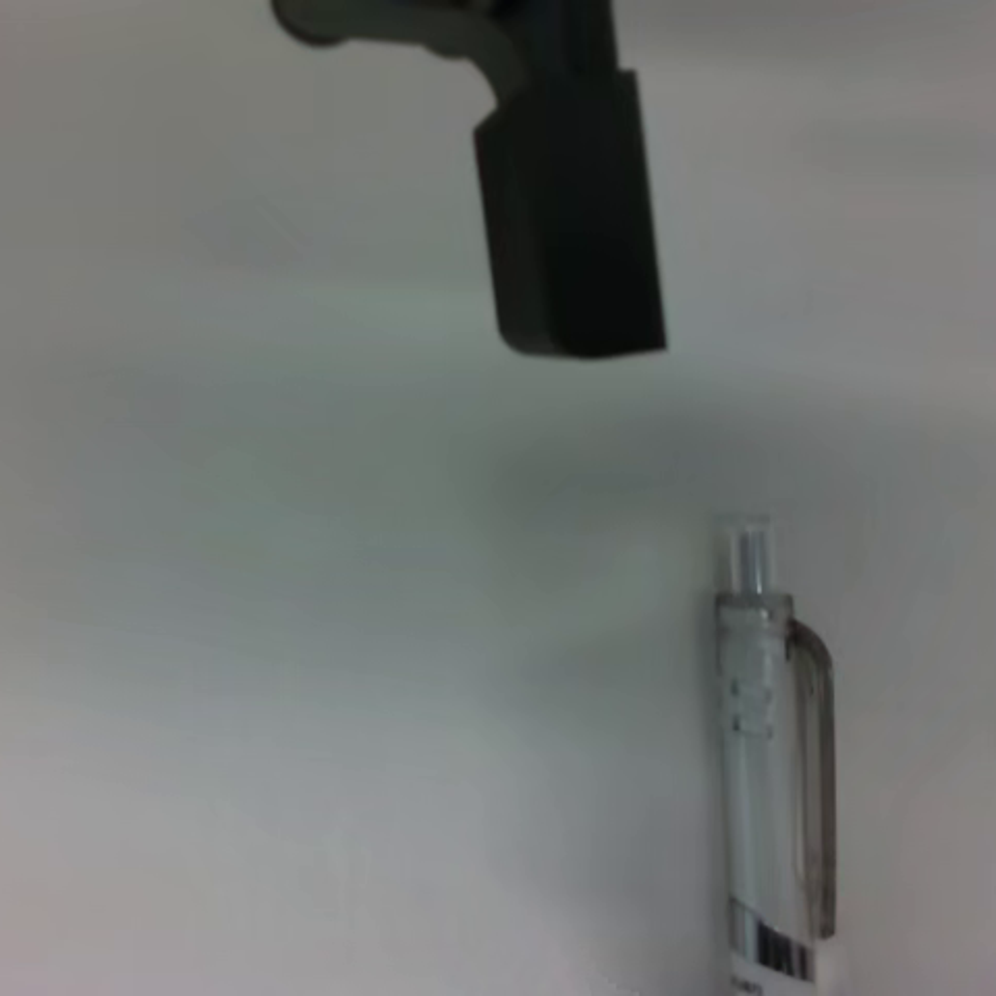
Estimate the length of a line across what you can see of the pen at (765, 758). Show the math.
Actual size: about 1.6 cm
Edge pixels: (721, 760), (835, 755)
Size in the image = sqrt((835 - 721)^2 + (760 - 755)^2) = 114 px
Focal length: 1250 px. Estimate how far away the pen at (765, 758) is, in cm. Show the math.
Distance = focal length * actual size / size in the image = 1250 * 1.6 / 114 = 17.5 cm
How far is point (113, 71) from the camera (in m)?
0.187
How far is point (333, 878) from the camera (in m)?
0.184
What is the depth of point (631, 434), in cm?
18.3
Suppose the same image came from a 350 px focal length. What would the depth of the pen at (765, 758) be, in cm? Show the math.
Distance = focal length * actual size / size in the image = 350 * 1.6 / 114 = 4.9 cm
